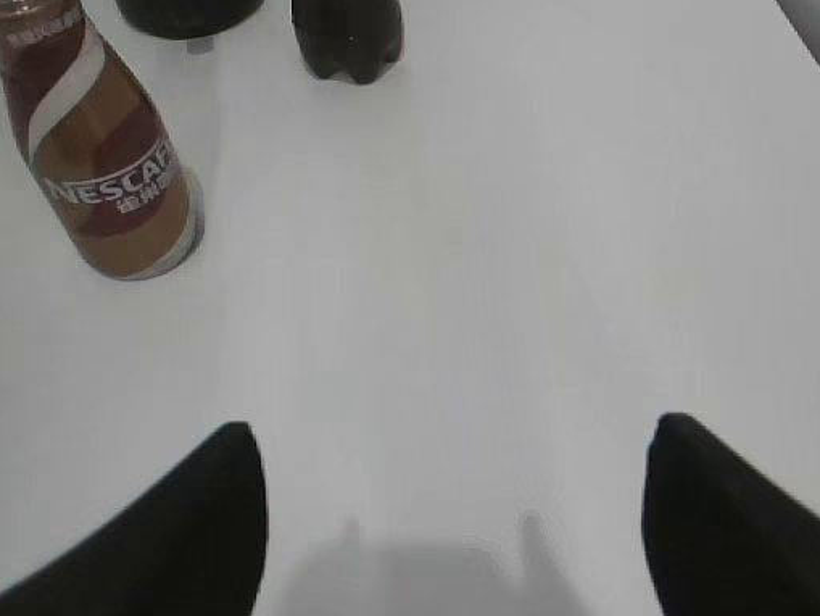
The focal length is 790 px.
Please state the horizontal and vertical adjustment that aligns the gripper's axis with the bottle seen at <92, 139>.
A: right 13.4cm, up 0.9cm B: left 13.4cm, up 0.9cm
B
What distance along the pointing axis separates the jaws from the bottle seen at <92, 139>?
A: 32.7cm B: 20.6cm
B
